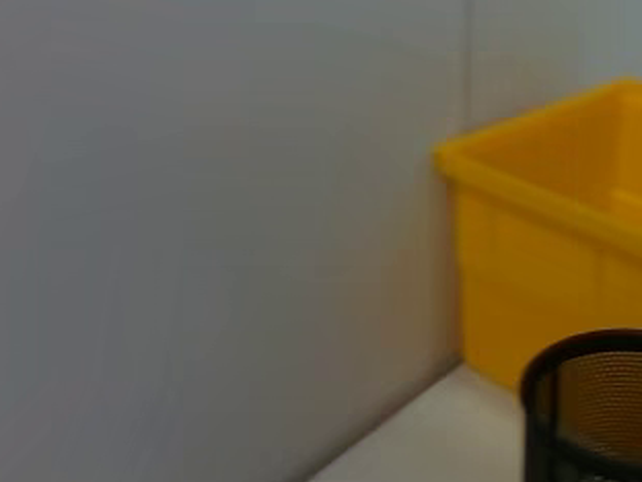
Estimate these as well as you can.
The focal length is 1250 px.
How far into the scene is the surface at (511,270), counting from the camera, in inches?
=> 22.0 inches
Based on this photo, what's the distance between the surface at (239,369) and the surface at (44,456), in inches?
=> 3.6 inches
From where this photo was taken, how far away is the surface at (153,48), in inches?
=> 16.6 inches
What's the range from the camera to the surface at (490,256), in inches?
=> 22.3 inches
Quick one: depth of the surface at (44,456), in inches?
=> 17.3 inches
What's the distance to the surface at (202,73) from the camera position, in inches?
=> 17.4 inches
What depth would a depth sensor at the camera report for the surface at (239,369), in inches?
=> 19.8 inches
